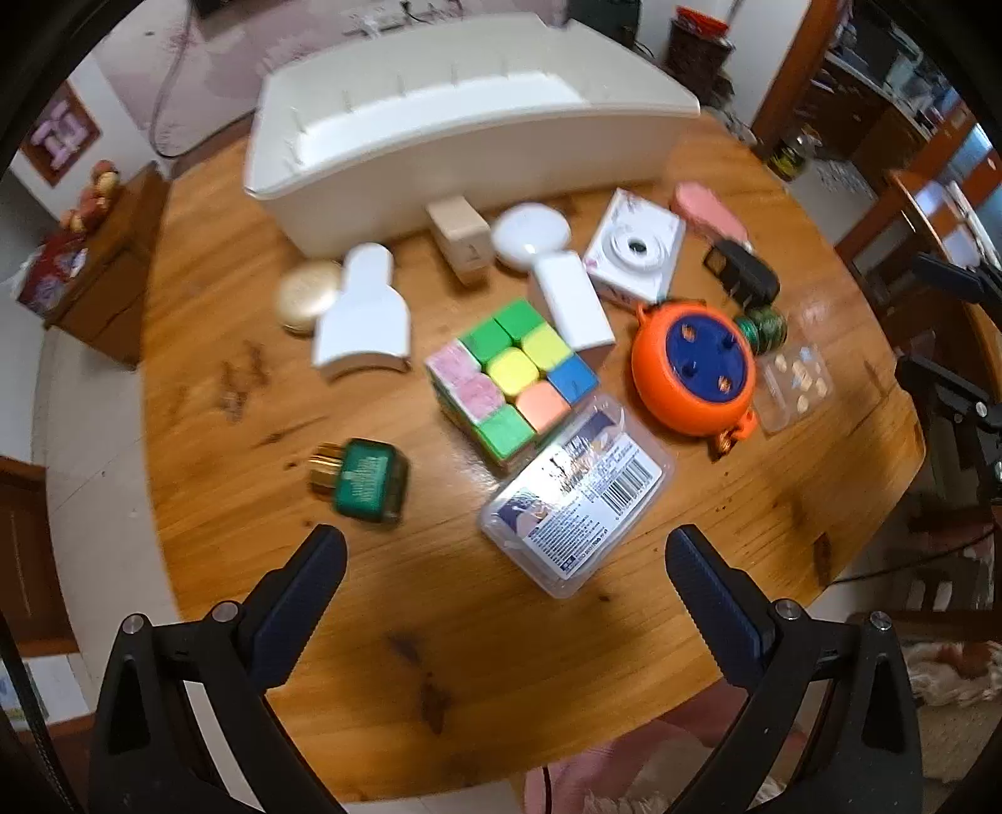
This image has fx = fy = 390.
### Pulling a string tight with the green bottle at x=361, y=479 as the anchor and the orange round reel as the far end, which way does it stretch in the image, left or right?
right

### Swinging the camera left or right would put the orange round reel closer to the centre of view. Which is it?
right

